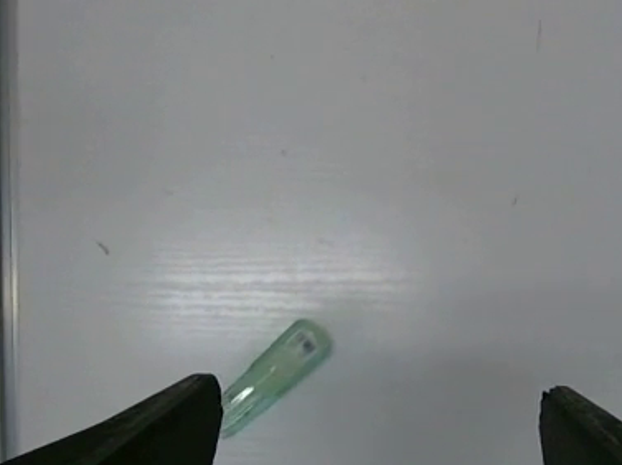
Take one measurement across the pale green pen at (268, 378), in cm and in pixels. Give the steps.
True size ≈ 2.5 cm
Opposite edges: (253, 363), (283, 393)
Size in the image = √((283 - 253)² + (393 - 363)²) = 42 px
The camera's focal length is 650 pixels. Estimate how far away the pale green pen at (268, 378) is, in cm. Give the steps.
Distance from the camera = focal length · true size / size in the image = 650 · 2.5 / 42 = 38.7 cm
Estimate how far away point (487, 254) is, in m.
0.391
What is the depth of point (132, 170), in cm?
37.1
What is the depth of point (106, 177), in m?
0.370
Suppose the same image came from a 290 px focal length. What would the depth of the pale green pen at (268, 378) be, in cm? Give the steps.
Distance from the camera = focal length · true size / size in the image = 290 · 2.5 / 42 = 17.3 cm
